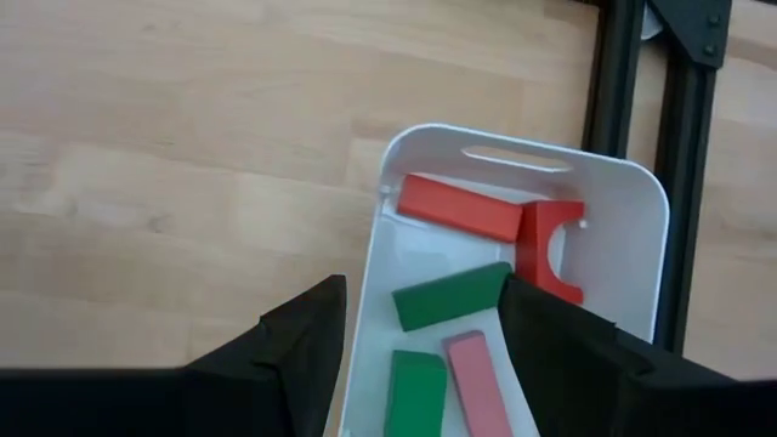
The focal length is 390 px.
- What move in the plane at right angles to the fingers makes the tool tip face the pink bar located at (468, 353) head-on (inches)?
- right: 1 in, then down: 4 in
- Does the ray from the fingers go within 2 in of the red arch block located at (546, 213)? (yes/no)
- no
- Gripper aimed at the red bar located at (446, 205), within 2 in? (yes/no)
- yes
- how far is the pink bar located at (468, 353) in front of gripper along the direction its pointing
(Unit: inches)
- 4 in
